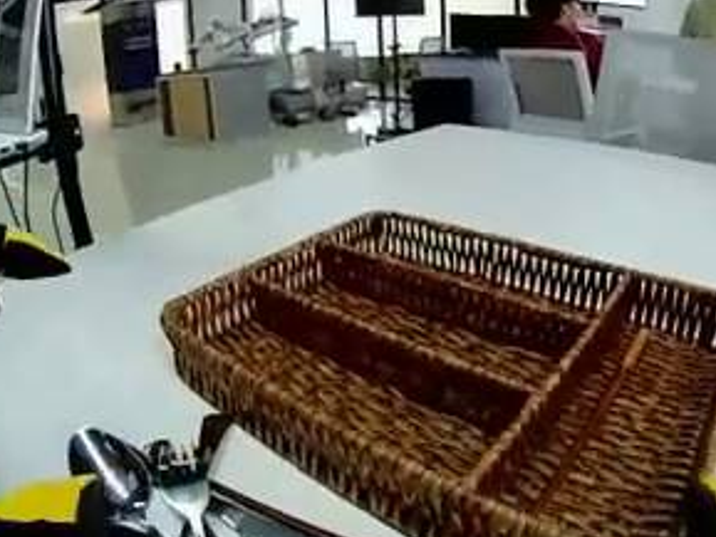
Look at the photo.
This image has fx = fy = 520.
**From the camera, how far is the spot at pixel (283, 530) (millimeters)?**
I'd estimate 238 mm.

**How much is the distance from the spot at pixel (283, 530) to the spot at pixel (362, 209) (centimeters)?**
It comes to 48.6 cm.

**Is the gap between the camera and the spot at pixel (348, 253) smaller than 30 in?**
yes

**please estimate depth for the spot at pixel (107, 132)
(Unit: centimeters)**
About 585.0 cm.

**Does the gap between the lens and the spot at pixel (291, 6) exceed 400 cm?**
yes

